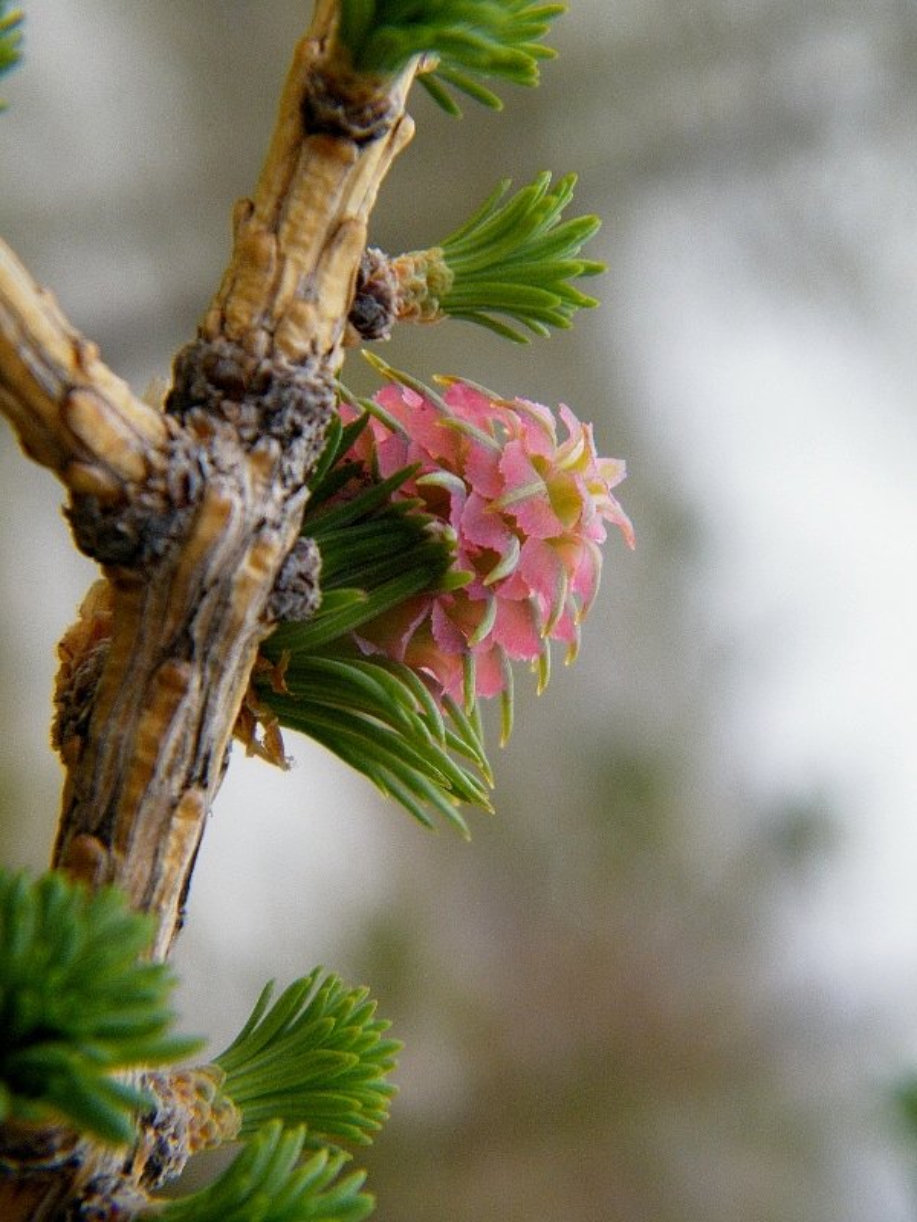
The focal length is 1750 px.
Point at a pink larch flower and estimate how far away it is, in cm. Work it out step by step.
Location: (497, 530)
Opposite edges: (482, 390), (506, 695)
Span in pixels = sqrt((506 - 482)^2 + (695 - 390)^2) = 306 px
Real span: about 1.2 cm
Distance = focal length * real span / span in pixels = 1750 * 1.2 / 306 = 6.9 cm
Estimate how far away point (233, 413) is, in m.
0.06
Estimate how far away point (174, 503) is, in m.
0.06
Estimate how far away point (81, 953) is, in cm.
5.2
